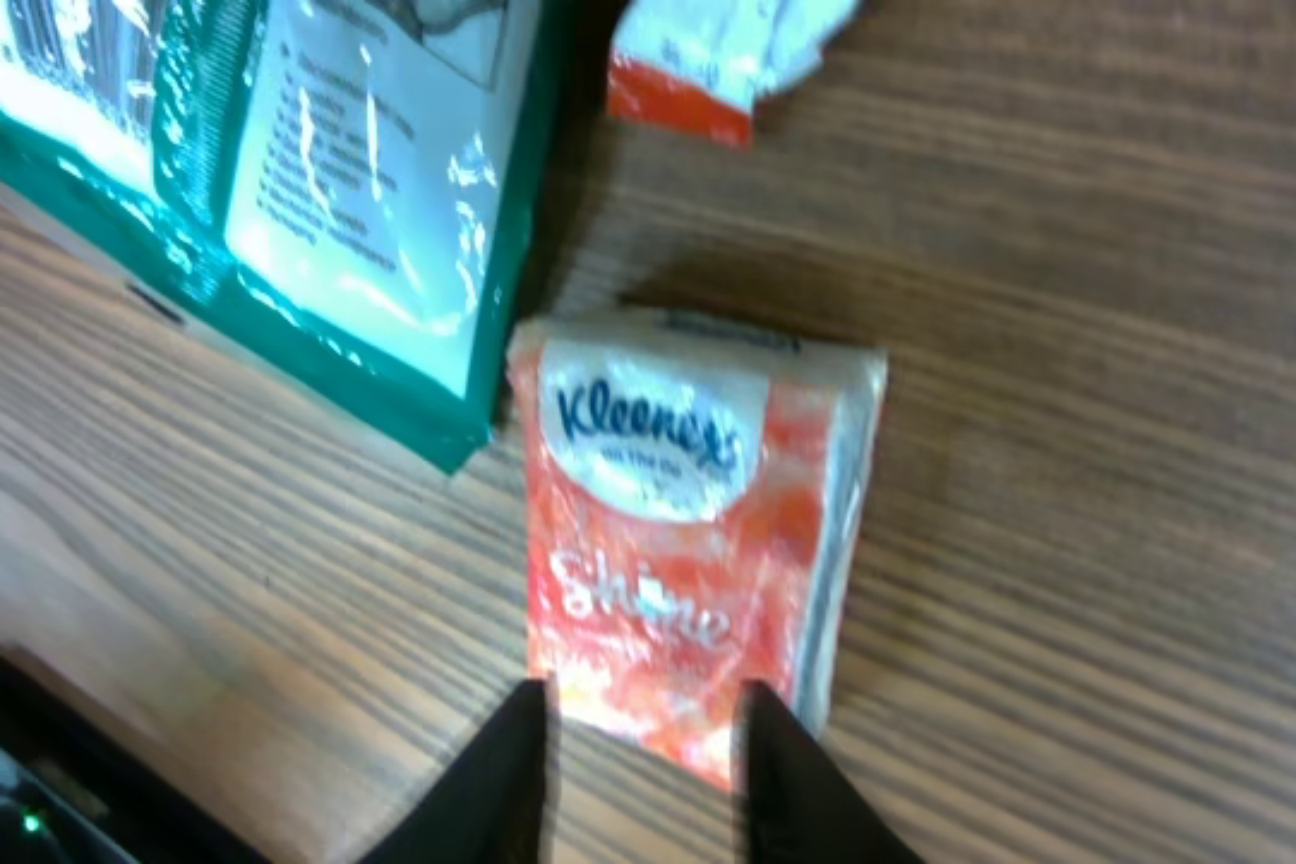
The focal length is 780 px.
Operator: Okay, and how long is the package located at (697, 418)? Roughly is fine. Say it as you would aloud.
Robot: seven centimetres
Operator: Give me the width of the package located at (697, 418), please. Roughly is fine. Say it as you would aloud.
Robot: five centimetres
